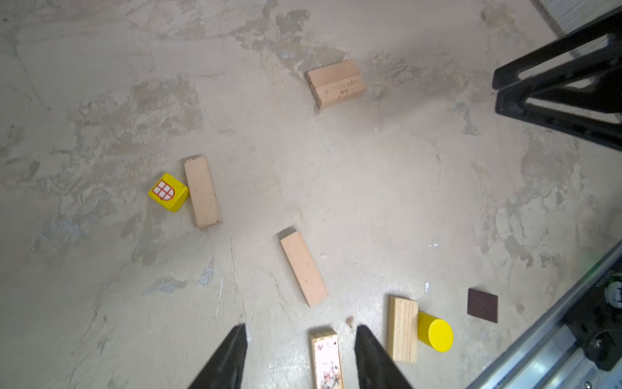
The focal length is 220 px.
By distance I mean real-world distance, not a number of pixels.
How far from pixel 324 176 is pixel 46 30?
0.394 m

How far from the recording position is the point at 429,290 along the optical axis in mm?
294

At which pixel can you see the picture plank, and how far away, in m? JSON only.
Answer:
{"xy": [326, 361], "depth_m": 0.239}

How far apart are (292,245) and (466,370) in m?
0.252

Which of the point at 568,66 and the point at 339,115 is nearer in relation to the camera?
the point at 568,66

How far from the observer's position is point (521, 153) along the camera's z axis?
0.374 metres

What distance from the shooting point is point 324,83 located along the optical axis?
12.19 inches

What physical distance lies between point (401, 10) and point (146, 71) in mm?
417

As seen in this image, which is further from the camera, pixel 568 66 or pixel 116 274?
pixel 116 274

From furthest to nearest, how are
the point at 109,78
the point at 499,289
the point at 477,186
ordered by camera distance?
the point at 477,186 → the point at 499,289 → the point at 109,78

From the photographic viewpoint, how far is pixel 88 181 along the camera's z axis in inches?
9.39

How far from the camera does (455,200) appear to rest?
0.331 metres

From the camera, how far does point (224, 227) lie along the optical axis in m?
0.259

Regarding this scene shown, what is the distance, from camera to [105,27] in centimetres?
27.8

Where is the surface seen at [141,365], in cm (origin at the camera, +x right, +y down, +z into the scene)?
(-16.6, 15.6, 21.7)

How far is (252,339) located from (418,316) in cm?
19.0

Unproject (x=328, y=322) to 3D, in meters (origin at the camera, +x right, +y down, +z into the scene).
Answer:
(0.019, 0.136, 0.261)

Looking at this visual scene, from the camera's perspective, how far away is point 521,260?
0.332 metres
